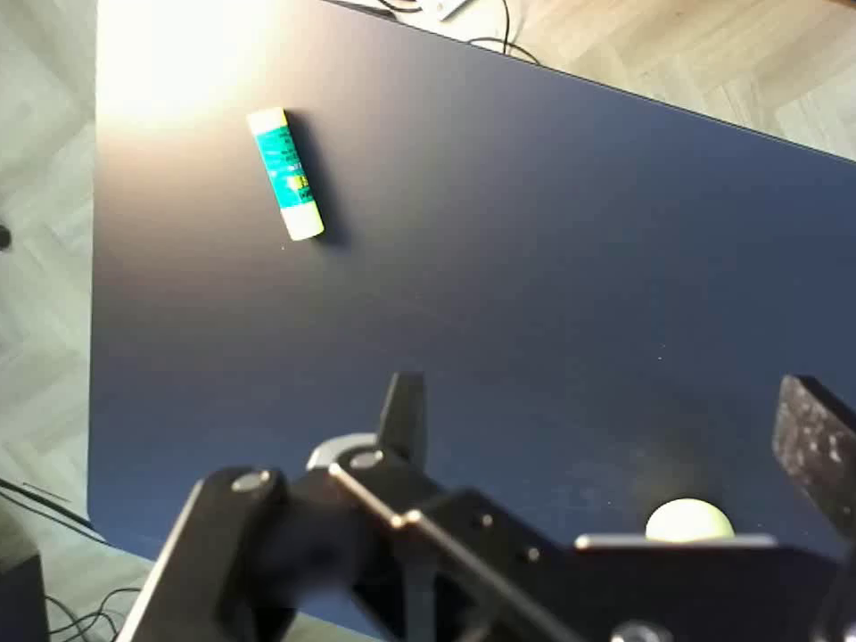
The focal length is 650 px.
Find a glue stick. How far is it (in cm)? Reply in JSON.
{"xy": [267, 121], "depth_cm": 56.6}
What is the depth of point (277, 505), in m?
0.10
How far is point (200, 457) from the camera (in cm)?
77.1
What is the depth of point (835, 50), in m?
1.19
